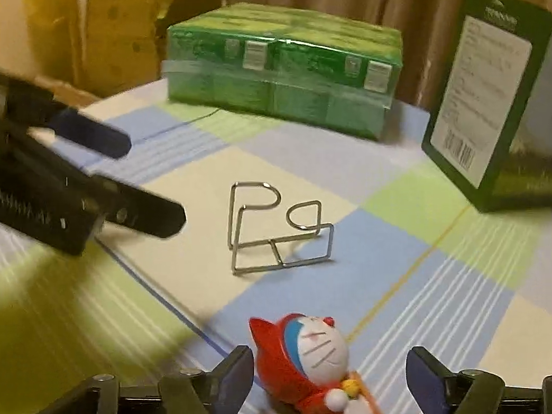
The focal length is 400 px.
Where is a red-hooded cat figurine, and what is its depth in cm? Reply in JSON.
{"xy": [303, 355], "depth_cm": 16.6}
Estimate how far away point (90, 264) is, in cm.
23.3
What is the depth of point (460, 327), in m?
0.25
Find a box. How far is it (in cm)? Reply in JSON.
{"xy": [543, 114], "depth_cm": 29.6}
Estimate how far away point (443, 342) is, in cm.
23.9
